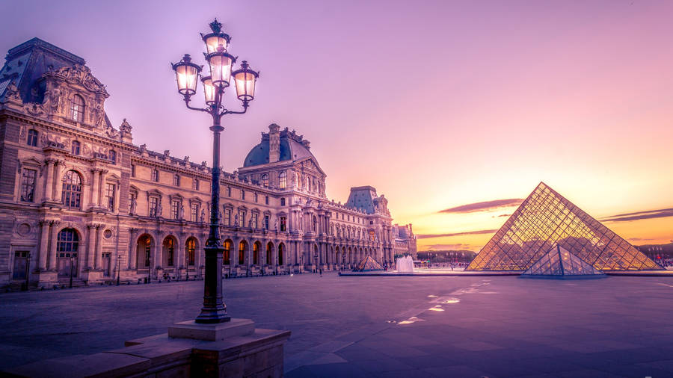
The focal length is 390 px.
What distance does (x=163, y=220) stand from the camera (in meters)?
37.9

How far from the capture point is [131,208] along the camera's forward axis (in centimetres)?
3691

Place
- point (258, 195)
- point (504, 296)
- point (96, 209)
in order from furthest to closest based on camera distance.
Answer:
point (258, 195), point (96, 209), point (504, 296)

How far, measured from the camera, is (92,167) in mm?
31641

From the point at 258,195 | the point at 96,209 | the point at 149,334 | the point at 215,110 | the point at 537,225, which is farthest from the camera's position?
the point at 258,195

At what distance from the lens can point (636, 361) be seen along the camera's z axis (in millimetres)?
6004

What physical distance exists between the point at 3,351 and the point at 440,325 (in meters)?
9.13

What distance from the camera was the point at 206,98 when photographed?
7.10 meters

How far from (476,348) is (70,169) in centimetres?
3320

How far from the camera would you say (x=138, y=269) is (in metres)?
36.7

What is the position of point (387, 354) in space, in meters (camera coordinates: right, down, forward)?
(0.90, 2.90, 6.79)

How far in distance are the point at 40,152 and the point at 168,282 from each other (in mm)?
14910

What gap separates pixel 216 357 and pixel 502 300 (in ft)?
43.2

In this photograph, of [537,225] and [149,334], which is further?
[537,225]

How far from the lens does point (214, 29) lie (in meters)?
7.15

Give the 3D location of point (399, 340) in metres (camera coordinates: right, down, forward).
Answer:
(1.29, 3.09, 7.92)

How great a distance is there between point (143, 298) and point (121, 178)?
19607 mm

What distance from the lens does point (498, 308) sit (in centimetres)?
1229

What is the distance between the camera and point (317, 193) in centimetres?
6925

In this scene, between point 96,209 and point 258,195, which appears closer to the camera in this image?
point 96,209

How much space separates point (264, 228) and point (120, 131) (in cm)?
2398

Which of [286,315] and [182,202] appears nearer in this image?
[286,315]

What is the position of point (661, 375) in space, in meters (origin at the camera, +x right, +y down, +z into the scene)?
(4.42, 2.54, 5.28)
